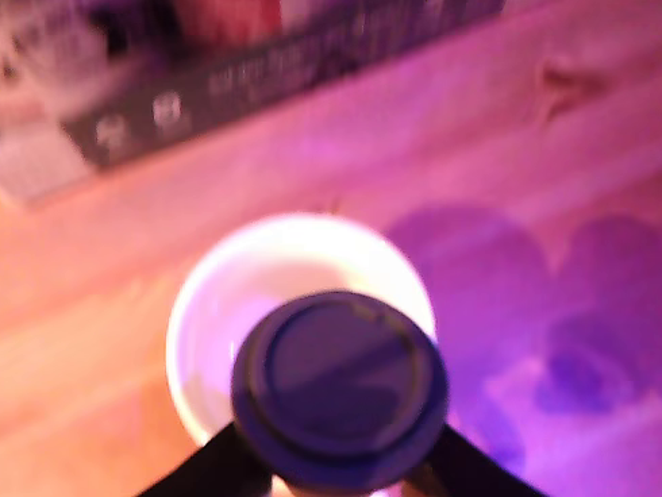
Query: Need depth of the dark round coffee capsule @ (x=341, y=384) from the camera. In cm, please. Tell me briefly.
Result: Somewhere near 8.9 centimetres.
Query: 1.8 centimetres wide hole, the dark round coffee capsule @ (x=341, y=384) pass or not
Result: no
